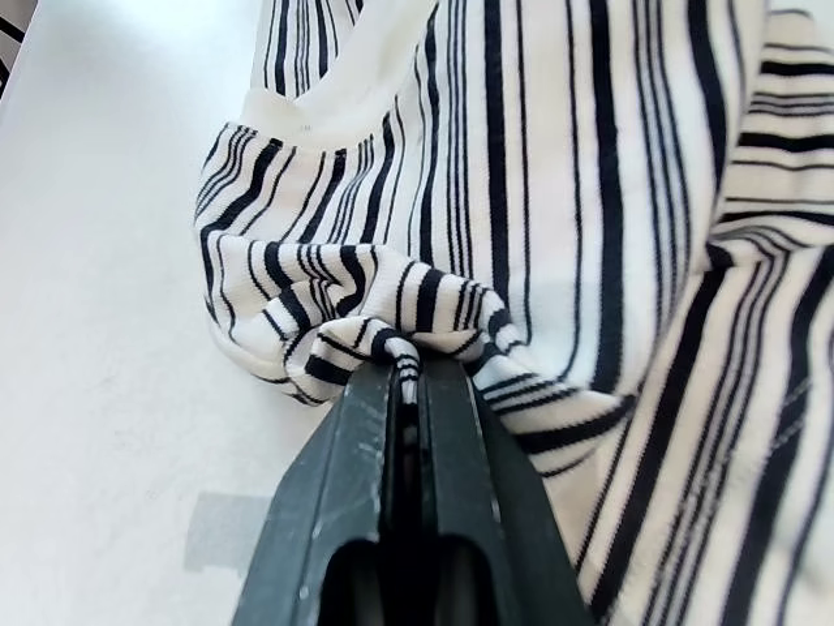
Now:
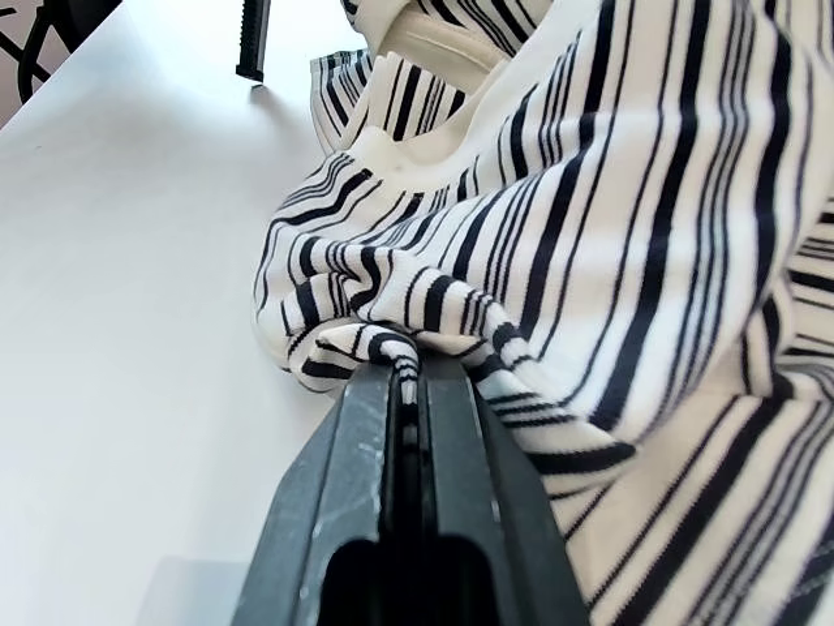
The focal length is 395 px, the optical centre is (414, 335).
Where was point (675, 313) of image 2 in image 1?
moved
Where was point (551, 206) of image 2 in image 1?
moved
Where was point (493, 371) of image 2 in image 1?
moved
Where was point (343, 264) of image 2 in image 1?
moved
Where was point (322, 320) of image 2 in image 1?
moved
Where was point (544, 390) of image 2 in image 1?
moved
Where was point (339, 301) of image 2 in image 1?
moved
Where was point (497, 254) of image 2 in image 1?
moved
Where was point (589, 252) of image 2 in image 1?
moved
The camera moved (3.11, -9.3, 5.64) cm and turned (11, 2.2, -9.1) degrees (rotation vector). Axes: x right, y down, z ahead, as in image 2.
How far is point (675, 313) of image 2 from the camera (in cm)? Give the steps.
Match in image 1: it moved, so can't triangulate
Depth: about 7.8 cm
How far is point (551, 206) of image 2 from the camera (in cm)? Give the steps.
Match in image 1: it moved, so can't triangulate
Depth: about 9.2 cm
